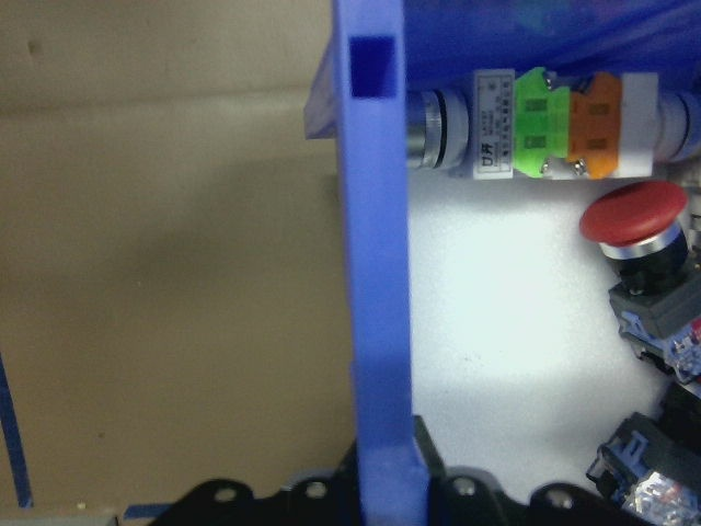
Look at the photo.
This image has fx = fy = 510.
- Could you estimate how far the surface at (154, 384) is from the camera? Round it. Reply in plain English.
- From the lens, the surface at (154, 384) is about 12 inches away.
- At which pixel can you see a red mushroom button, and how far away, in inches?
- (635, 219), 10 inches
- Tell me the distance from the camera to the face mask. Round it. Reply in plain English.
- I don't see a face mask.
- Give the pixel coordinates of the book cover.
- This photo doesn't show any book cover.
